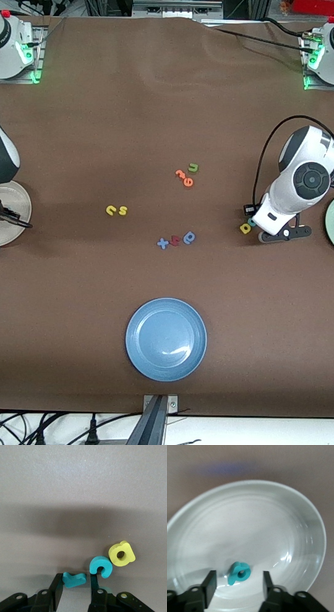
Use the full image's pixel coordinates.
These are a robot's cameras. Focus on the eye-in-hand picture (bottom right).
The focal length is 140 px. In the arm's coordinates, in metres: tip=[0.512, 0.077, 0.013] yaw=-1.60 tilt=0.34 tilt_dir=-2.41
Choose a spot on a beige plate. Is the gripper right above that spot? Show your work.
Beige plate: pixel (241, 521)
Spot straight below the gripper: (239, 575)
Error right in the image ≈ 0.005 m
Error up in the image ≈ 0.069 m
Image right, in the arm's axes = (cos(yaw), sin(yaw)) = (cos(-1.60), sin(-1.60)) = (-0.029, -1.000)
Image up, in the arm's axes = (-sin(yaw), cos(yaw)) = (1.000, -0.029)
Move = error right × image right + error up × image up = 0.005 × (-0.029, -1.000) + 0.069 × (1.000, -0.029) = (0.069, -0.007) m
Target = tip + move = (0.512, 0.077) + (0.069, -0.007) = (0.581, 0.070) m
Distance to move = √(0.069² + (-0.007)²) = 0.069 m
Lined up (within 0.02 m)? 0.069 ≥ 0.02, so no
